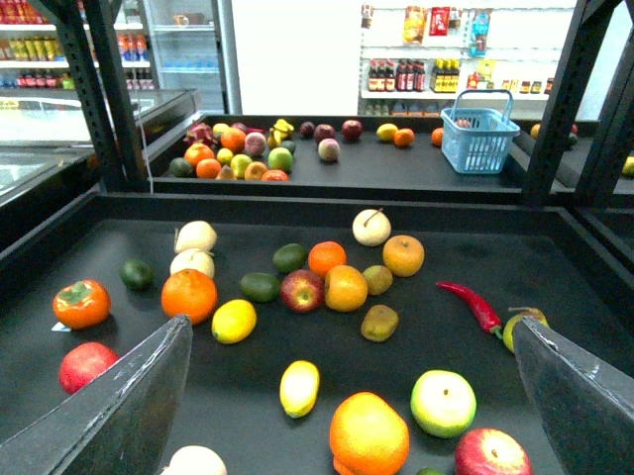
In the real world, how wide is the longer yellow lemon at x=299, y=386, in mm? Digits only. 55
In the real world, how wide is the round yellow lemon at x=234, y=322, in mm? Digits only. 78
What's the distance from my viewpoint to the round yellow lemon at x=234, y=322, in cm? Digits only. 65.5
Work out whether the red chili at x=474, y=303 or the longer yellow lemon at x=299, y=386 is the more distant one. red chili
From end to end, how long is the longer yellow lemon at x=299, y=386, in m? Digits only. 0.081
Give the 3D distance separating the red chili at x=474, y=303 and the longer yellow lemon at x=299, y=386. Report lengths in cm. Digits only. 37.5
